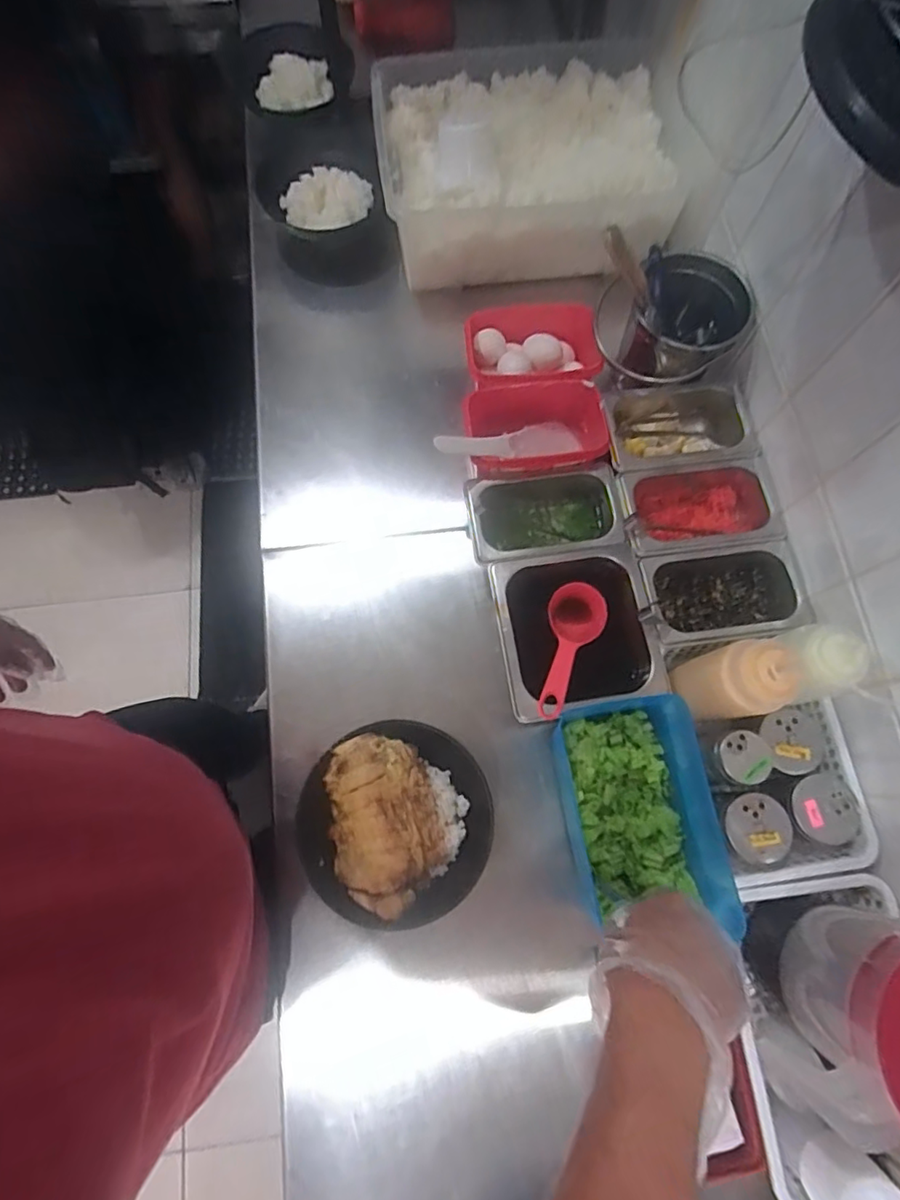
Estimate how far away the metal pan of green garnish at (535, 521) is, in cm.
67.2
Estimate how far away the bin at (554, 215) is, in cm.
78.2
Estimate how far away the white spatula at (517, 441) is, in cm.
66.5
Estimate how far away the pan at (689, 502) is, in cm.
67.1
